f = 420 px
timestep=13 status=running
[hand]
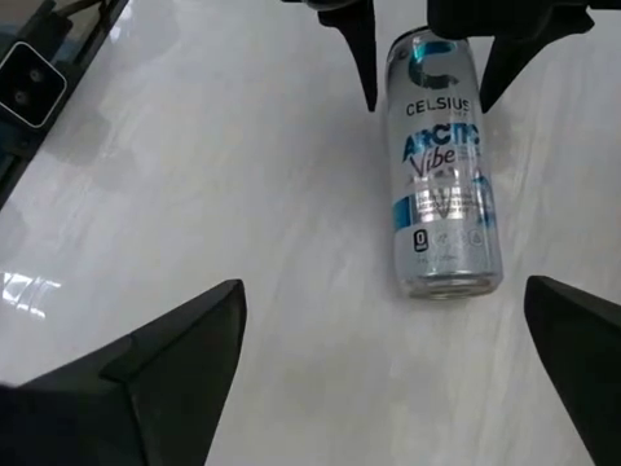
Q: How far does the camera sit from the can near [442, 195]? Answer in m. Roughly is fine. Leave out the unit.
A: 0.21
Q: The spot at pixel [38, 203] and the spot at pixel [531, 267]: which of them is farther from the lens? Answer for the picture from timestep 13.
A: spot at pixel [38, 203]
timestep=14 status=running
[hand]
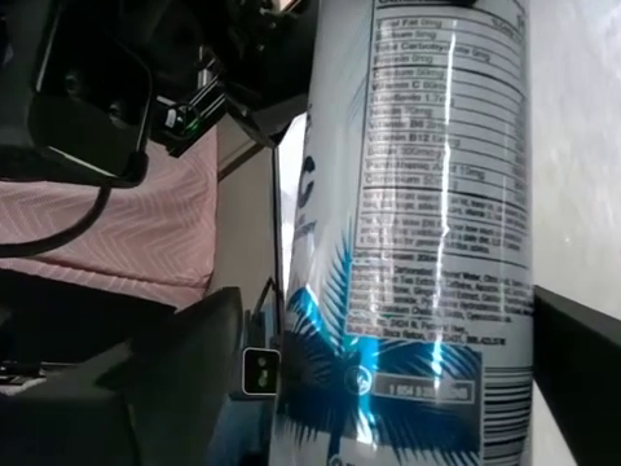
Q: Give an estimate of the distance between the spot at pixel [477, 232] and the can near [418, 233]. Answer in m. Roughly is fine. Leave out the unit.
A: 0.01
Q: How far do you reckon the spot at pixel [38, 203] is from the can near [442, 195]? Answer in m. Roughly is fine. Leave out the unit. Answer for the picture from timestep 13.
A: 0.27
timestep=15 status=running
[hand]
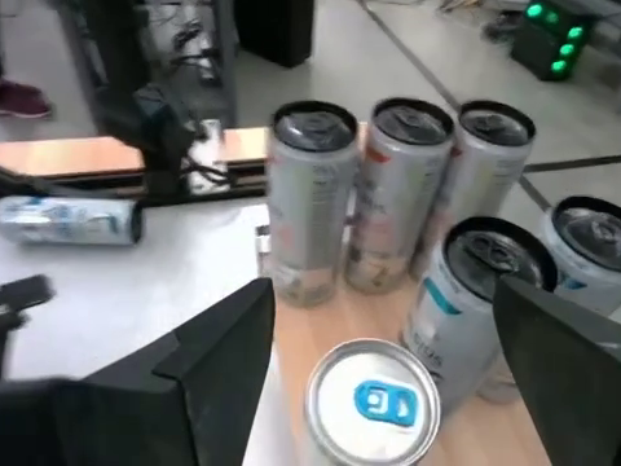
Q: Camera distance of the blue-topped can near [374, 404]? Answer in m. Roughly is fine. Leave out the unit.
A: 0.16
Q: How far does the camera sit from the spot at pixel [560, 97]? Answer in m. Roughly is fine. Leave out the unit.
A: 2.76
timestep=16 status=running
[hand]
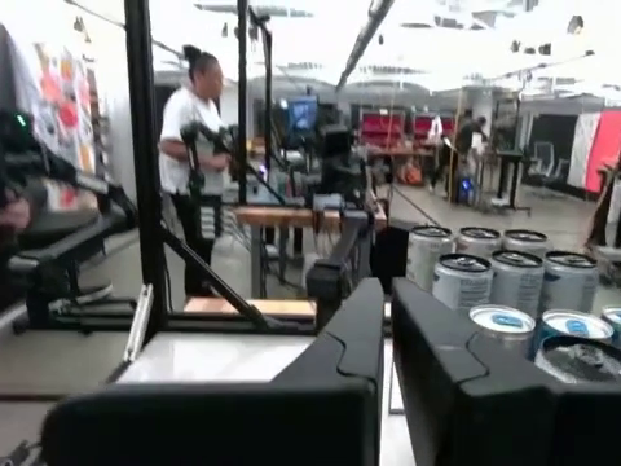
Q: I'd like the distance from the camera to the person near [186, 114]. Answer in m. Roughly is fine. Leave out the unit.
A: 2.29
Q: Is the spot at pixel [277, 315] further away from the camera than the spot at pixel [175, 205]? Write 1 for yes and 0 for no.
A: 0
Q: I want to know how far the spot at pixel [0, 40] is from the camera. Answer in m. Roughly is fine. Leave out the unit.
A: 2.50
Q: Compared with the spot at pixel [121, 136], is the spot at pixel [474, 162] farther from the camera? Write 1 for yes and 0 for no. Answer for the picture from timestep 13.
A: 0
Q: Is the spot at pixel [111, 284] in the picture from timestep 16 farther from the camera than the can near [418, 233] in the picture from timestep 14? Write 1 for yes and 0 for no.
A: 1
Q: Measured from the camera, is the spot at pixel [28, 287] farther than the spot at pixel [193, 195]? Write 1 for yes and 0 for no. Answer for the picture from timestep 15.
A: 0
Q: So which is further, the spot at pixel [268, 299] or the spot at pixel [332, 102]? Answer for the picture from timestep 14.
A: spot at pixel [268, 299]
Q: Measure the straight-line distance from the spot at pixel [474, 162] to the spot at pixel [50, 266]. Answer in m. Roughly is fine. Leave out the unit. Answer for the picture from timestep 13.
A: 0.27
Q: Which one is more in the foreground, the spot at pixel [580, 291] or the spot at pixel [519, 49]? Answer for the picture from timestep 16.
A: spot at pixel [580, 291]
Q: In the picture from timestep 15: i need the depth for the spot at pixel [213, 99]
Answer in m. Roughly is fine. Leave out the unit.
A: 2.15
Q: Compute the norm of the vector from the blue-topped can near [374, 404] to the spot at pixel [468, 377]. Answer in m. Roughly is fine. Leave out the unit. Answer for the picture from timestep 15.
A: 0.08
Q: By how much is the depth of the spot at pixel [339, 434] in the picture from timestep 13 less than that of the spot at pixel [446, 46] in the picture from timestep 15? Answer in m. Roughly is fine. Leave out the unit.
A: 2.98
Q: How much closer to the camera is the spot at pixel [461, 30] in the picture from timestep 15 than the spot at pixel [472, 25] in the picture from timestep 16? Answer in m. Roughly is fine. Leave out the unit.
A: 1.13
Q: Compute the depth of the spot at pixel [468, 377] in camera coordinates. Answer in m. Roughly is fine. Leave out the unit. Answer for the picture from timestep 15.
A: 0.21
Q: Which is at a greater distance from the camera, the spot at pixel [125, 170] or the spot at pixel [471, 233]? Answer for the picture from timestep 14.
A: spot at pixel [125, 170]
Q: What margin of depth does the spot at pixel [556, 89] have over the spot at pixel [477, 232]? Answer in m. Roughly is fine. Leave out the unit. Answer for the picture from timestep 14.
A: 0.22
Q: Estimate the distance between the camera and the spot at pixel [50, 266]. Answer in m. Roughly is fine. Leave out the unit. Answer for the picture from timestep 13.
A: 0.29
